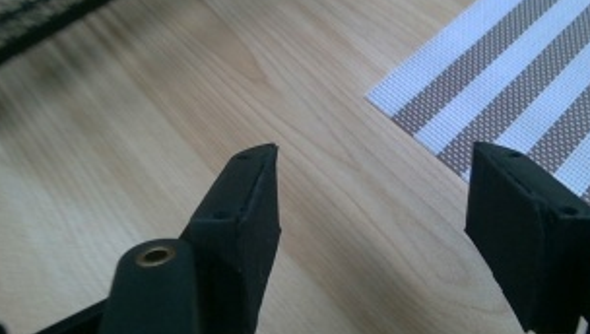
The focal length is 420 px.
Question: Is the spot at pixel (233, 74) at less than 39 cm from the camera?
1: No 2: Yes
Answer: 2

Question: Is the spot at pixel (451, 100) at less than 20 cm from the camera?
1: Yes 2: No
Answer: 1

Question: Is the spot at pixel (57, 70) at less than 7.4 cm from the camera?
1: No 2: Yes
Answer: 1

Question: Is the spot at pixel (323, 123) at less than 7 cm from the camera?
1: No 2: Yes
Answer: 1

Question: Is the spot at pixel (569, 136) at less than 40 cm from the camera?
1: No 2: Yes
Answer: 2

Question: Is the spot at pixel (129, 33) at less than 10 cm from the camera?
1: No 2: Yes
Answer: 1

